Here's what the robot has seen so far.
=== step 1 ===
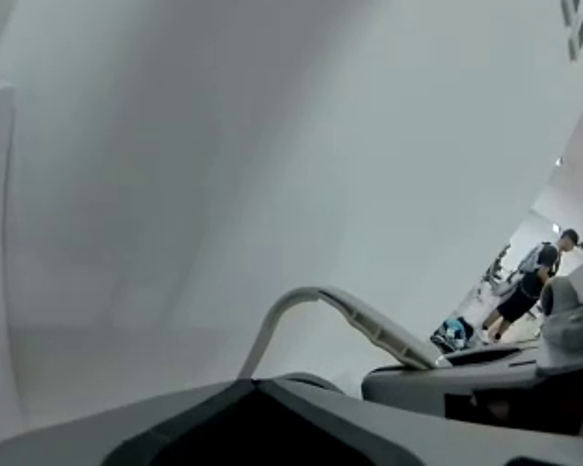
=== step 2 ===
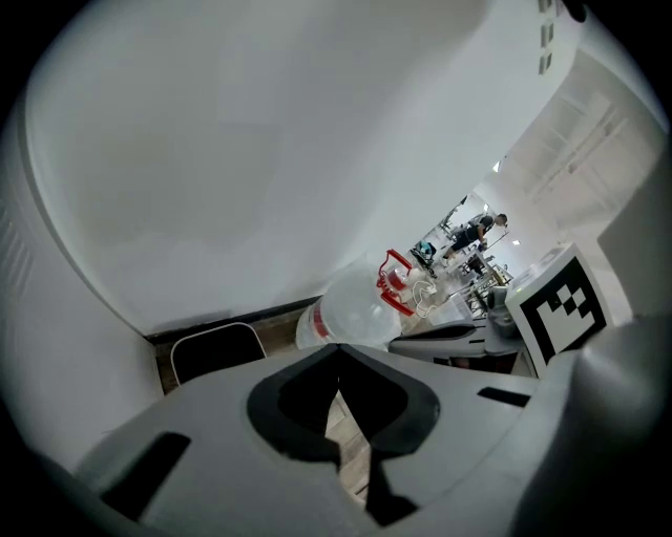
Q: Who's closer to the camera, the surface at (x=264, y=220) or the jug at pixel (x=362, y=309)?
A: the surface at (x=264, y=220)
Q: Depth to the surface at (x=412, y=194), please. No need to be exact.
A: about 41 cm
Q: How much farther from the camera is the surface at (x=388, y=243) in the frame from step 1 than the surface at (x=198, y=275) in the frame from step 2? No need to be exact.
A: 19 cm
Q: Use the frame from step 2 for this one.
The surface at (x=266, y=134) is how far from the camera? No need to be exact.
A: about 15 cm
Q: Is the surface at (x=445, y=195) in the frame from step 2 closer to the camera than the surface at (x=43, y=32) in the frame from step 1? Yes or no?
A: no
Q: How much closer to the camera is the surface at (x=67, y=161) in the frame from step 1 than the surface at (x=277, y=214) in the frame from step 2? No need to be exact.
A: 9 cm
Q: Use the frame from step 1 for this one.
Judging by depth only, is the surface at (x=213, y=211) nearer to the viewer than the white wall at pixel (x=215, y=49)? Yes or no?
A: no
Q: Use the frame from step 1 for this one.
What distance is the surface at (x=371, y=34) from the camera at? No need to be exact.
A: about 25 cm
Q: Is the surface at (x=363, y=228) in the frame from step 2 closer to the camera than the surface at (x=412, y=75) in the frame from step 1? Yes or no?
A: no
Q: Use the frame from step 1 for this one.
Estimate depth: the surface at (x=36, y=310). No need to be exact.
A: about 21 cm
